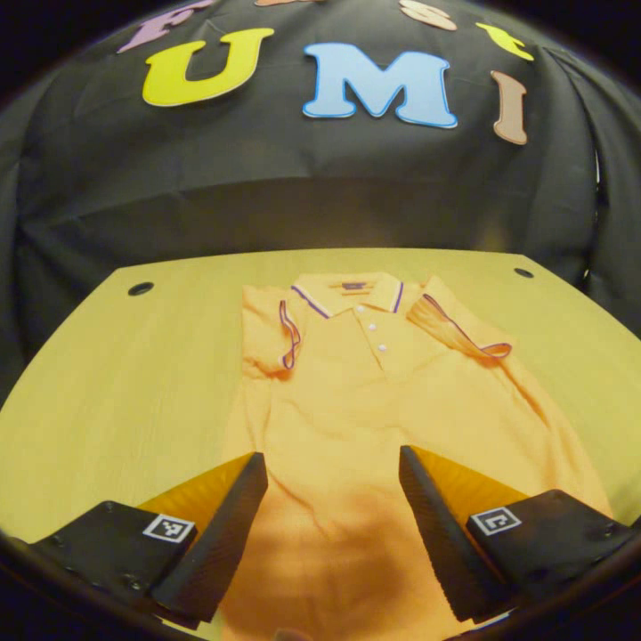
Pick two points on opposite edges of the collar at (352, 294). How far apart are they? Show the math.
Actual span: about 16.2 cm
Endpoints: (301, 296), (402, 293)
Span in pixels = sqrt((402 - 301)^2 + (296 - 293)^2) = 101 px
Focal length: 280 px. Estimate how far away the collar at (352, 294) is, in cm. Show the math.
Depth = focal length * actual span / span in pixels = 280 * 16.2 / 101 = 44.9 cm
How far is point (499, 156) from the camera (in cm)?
53.9
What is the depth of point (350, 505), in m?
0.18
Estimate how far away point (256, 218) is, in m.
0.62
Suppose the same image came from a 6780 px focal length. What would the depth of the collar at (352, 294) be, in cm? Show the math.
Depth = focal length * actual span / span in pixels = 6780 * 16.2 / 101 = 1087.5 cm
